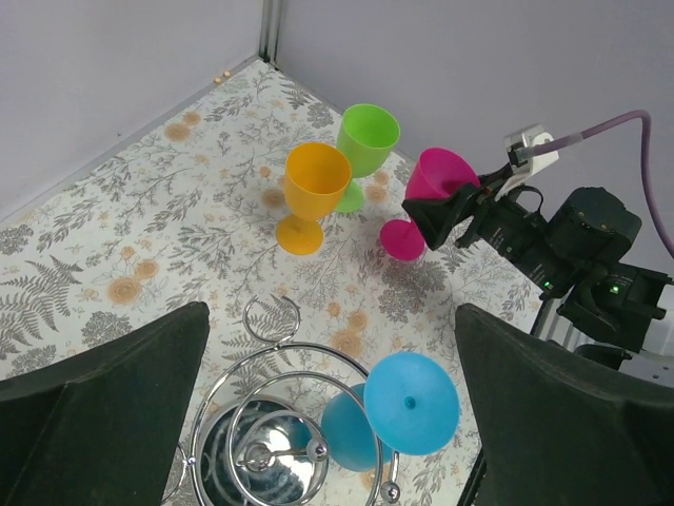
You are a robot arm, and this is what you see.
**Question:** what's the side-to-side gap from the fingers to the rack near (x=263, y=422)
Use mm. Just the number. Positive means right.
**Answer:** -90

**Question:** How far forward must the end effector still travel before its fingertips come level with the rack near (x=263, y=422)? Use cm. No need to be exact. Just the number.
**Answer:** 9

